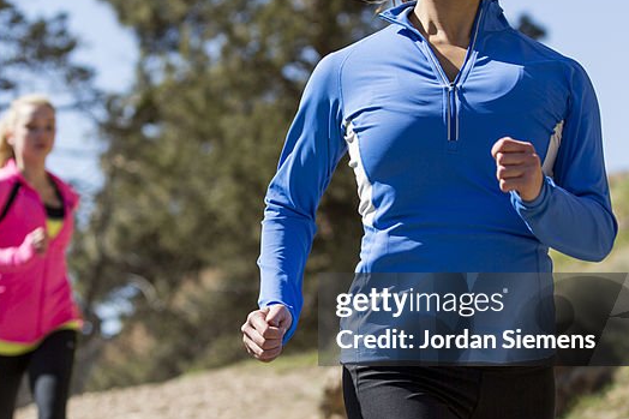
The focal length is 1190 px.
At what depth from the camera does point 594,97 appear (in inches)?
103

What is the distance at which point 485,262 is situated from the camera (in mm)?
2486

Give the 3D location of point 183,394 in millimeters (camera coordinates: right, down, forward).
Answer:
(-1169, 1646, 10593)

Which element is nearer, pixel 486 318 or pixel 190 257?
pixel 486 318

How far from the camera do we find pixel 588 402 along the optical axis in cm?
746

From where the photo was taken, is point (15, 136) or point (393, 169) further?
point (15, 136)

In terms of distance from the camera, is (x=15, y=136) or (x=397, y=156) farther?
(x=15, y=136)

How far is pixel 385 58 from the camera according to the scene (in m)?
2.64

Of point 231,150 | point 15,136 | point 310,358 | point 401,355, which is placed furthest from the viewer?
point 231,150

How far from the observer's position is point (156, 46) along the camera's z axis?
807 inches

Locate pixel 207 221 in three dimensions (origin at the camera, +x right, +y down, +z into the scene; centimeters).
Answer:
(-147, 17, 1629)

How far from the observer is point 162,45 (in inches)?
808

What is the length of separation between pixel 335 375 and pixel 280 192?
5.38 m

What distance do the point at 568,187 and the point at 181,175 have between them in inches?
568

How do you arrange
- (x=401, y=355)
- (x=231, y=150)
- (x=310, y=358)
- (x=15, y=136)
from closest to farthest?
(x=401, y=355), (x=15, y=136), (x=310, y=358), (x=231, y=150)

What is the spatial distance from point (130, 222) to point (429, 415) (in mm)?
16822

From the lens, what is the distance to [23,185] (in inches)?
217

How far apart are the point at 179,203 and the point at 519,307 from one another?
14.6 m

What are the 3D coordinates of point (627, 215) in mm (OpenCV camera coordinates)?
(4054, 73, 16031)

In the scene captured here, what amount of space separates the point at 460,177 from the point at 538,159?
0.82 ft

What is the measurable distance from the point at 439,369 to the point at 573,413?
17.1ft

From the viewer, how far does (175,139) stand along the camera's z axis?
17.0 metres

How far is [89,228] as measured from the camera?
1960 cm
